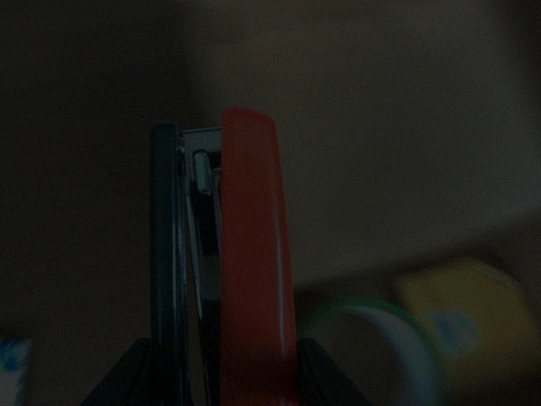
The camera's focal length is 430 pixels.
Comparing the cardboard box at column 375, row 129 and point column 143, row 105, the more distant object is point column 143, row 105.
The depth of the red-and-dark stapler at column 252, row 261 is 0.083 m.
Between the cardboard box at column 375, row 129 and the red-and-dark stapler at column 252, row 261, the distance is 0.170 m.
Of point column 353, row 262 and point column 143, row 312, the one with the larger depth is point column 143, row 312.
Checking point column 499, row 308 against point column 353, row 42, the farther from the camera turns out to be point column 499, row 308.
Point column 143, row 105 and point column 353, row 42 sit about 0.183 m from each other.
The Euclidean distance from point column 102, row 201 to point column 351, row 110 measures 0.198 m.
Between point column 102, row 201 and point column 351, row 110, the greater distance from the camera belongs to point column 102, row 201.
